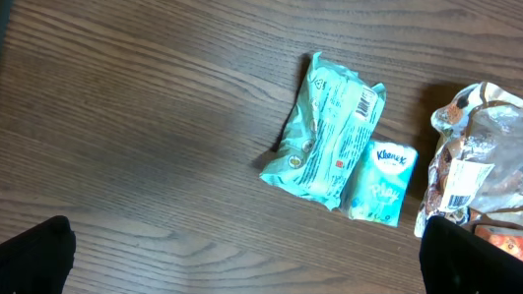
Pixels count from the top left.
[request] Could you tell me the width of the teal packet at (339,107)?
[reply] 0.069 meters
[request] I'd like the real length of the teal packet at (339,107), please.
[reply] 0.119 meters
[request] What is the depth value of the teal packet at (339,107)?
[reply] 0.273 meters
